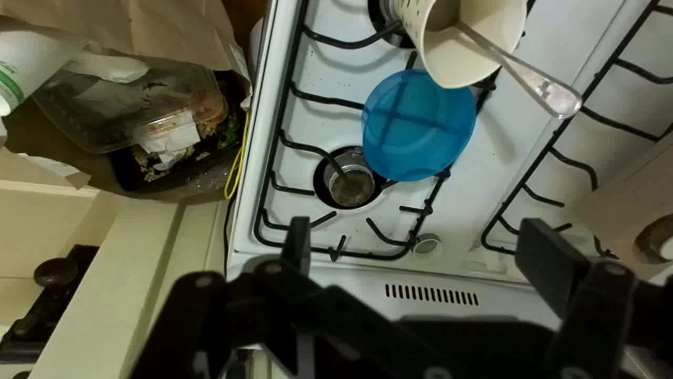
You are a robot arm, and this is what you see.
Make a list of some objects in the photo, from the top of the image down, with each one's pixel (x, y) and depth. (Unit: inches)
- brown paper bag: [201, 32]; 17.0 in
- white paper cup: [30, 55]; 15.3 in
- white paper cup: [452, 60]; 14.5 in
- white gas stove: [309, 92]; 17.1 in
- metal spoon: [560, 100]; 13.1 in
- clear plastic container: [99, 116]; 22.9 in
- blue plastic lid: [415, 128]; 17.2 in
- crumpled white napkin: [171, 147]; 24.8 in
- brown paper bag: [630, 213]; 18.5 in
- small metal cap: [426, 244]; 22.7 in

